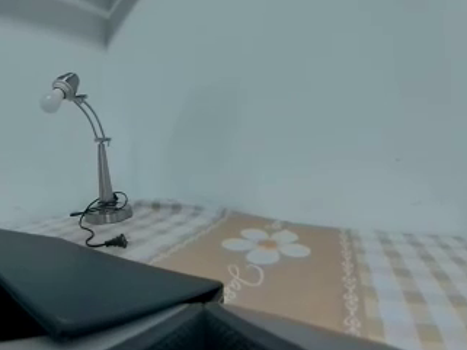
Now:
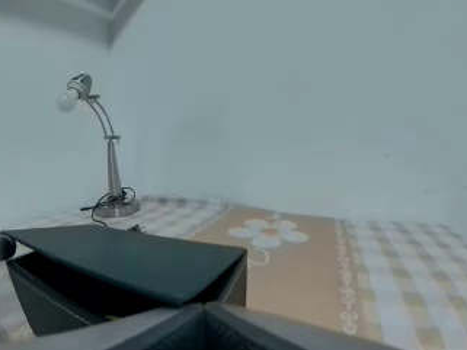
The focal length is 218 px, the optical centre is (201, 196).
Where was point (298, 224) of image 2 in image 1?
[300, 235]
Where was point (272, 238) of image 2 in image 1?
[270, 252]
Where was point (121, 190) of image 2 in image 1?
[113, 195]
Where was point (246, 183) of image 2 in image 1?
[244, 189]
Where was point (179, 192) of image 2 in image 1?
[175, 197]
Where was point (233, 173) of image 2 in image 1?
[230, 178]
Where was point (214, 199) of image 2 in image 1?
[211, 205]
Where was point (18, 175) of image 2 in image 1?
[7, 178]
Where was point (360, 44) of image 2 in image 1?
[367, 38]
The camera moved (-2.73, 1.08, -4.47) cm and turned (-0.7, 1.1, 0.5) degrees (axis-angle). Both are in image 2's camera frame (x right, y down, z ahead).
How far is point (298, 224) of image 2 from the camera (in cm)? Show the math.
Same point in image 1: (300, 235)
Lens distortion: too large to triangulate
Estimated depth ≈ 52.8 cm
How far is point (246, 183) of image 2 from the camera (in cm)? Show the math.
Same point in image 1: (244, 189)
Lens distortion: small
Corrected for the turn = (244, 189) rotated by (0.7, -1.1, -0.5) degrees = (240, 186)
Shift in x = 240 − 246 = -6 px, too small to triangulate
Estimated depth ≈ 67.7 cm
